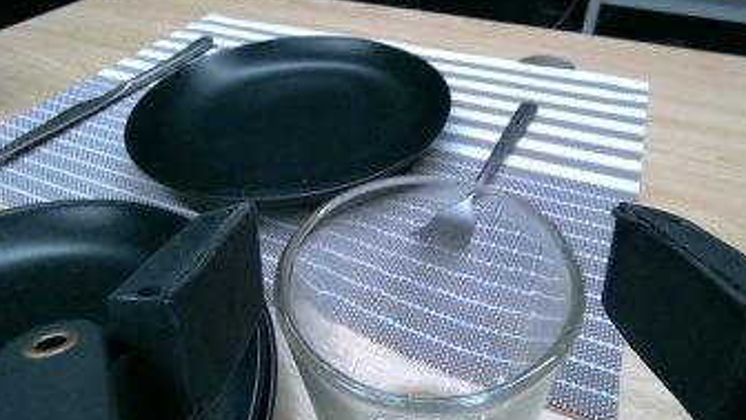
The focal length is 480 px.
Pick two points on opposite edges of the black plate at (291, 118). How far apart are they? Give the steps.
Actual size ≈ 20.2 cm
Edges: (127, 128), (446, 112)
Apparent size = √((446 - 127)² + (128 - 112)²) = 319 px
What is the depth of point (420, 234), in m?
0.138
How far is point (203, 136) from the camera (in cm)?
32.5
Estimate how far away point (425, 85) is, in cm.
34.4
